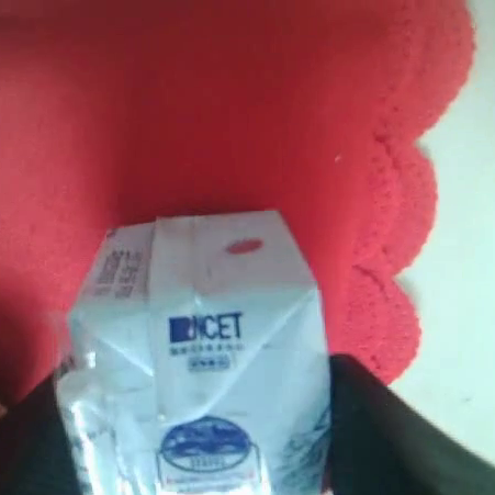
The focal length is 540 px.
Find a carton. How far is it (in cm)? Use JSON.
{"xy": [193, 386], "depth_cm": 8.8}
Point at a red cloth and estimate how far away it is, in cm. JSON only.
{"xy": [27, 126], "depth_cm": 12.3}
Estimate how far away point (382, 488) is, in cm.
8.0
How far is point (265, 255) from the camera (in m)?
0.104
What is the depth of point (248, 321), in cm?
8.8
